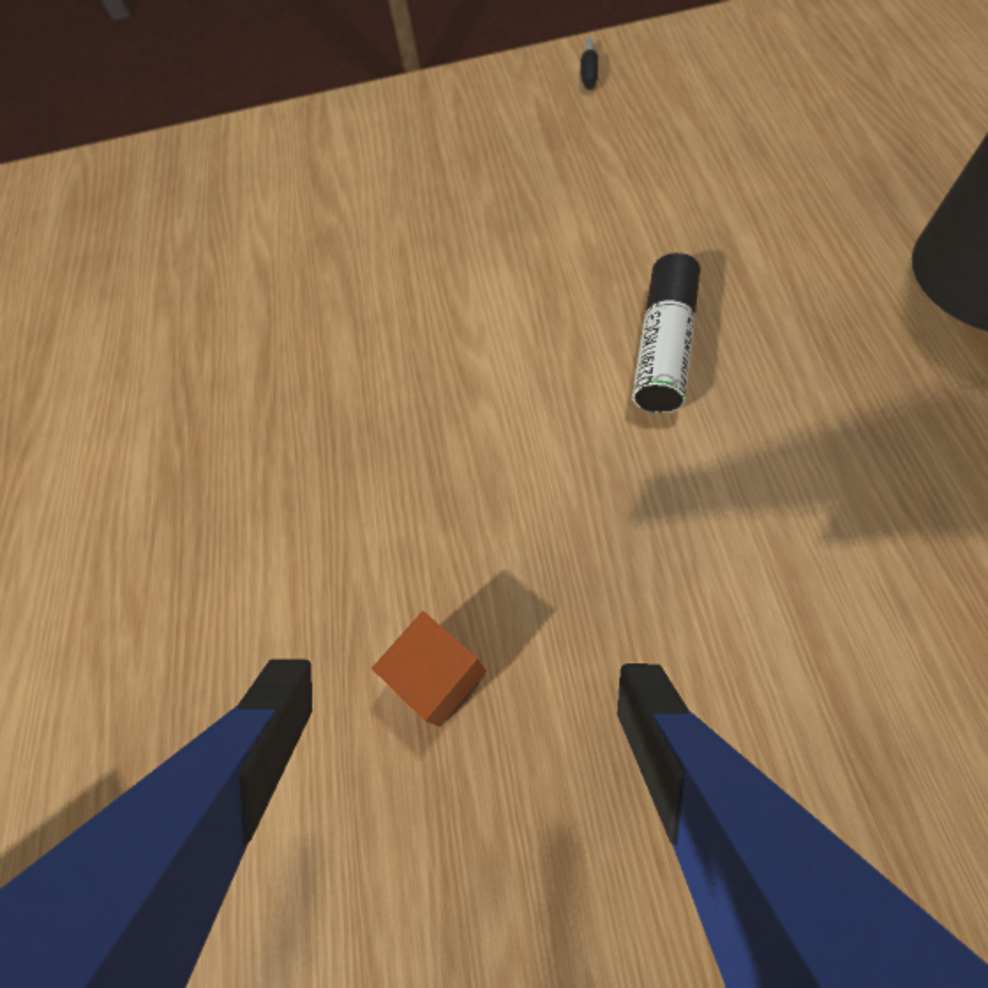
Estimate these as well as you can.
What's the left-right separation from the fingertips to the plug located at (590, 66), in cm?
About 6.9 cm to the right.
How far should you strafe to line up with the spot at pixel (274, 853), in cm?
I'd say 6.5 cm to the left.
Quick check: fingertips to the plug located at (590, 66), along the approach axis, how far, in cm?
26.1 cm more.
